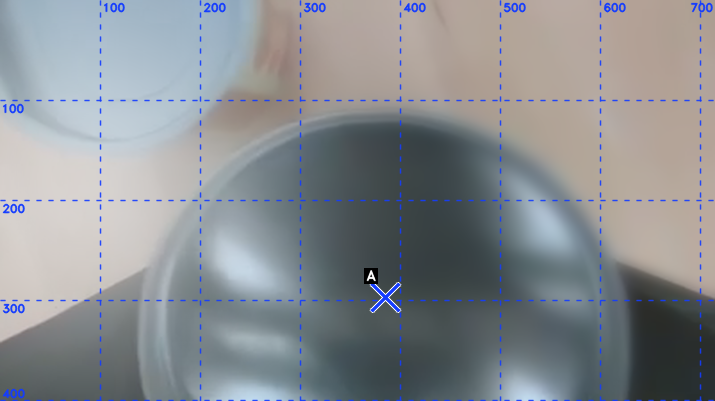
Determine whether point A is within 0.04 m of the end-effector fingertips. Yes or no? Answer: yes
